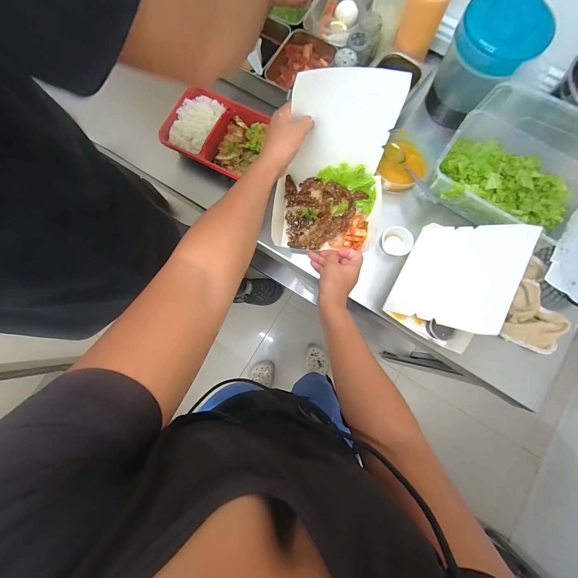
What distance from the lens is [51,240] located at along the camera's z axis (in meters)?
0.351

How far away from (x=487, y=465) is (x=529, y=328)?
116.9 centimetres

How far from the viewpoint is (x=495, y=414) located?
1249mm

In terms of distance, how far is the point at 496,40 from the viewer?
1.438 feet

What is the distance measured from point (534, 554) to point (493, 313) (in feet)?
4.399

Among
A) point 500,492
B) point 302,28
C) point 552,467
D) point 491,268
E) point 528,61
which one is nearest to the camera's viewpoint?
point 491,268

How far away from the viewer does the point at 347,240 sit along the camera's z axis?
0.504 m

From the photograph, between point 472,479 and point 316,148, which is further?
point 472,479

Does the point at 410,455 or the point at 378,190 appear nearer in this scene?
the point at 410,455

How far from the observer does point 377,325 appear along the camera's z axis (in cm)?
128.1

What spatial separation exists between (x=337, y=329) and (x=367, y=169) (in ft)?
0.965

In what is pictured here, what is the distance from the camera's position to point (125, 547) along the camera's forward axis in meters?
0.129

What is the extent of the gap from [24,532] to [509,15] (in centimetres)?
74.0

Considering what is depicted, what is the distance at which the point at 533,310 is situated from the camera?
18.16 inches

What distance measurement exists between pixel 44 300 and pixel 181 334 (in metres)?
0.281

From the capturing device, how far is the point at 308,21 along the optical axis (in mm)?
548

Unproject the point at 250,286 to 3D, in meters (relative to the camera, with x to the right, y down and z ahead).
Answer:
(-0.169, -0.010, 1.230)

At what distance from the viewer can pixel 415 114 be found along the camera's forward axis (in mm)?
631

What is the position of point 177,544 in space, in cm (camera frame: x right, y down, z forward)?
(-5.6, 12.8, 14.0)

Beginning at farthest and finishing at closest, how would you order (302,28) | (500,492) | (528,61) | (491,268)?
(500,492)
(302,28)
(528,61)
(491,268)

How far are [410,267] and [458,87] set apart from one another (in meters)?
0.341

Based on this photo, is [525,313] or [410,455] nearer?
[410,455]

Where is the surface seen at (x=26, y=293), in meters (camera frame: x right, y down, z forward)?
(-0.324, 0.005, 0.345)
